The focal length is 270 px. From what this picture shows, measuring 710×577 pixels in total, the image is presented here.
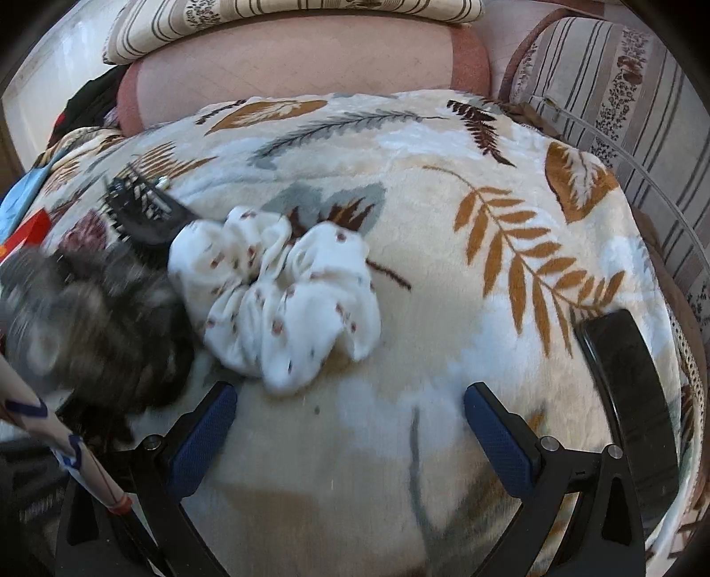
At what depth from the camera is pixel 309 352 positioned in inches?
3.67

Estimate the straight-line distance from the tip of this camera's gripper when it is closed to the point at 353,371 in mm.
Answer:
20

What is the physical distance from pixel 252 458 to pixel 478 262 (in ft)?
0.49

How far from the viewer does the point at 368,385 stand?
4.28 inches

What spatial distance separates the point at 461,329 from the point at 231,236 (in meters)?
0.11

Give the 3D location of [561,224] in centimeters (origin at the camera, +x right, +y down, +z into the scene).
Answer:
(18.6, -7.2, 17.8)

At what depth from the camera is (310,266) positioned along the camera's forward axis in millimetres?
107

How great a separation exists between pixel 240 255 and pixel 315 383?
63 millimetres

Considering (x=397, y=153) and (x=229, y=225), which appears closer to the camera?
(x=229, y=225)

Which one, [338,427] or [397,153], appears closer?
[338,427]

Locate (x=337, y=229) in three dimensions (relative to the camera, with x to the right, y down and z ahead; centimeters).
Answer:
(-0.5, -3.4, 11.6)

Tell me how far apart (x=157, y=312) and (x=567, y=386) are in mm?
196

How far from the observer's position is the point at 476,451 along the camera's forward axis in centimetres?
9.1

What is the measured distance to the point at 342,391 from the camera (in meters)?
0.11

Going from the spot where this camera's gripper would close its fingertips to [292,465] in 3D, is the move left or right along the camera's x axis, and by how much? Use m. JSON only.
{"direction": "left", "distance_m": 0.023}

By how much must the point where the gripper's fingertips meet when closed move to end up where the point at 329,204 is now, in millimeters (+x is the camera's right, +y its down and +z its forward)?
(-15, -104, 43)

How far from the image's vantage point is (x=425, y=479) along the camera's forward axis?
0.284 feet

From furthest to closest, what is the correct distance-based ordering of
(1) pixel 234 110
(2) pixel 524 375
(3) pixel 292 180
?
(1) pixel 234 110 → (3) pixel 292 180 → (2) pixel 524 375

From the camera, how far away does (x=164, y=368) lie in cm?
9.1

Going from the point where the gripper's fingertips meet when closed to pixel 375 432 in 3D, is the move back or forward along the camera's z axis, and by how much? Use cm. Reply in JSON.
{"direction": "back", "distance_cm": 3.2}

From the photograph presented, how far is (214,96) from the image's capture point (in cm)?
35.1

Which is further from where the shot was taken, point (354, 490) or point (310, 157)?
point (310, 157)

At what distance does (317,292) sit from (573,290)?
171 mm

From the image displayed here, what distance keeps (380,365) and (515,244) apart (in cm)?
12.7

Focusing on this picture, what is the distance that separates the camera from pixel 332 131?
23.7 cm

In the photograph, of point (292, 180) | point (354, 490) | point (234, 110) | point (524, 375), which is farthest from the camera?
point (234, 110)

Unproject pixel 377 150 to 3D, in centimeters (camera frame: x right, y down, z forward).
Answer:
(2.4, -13.6, 21.0)
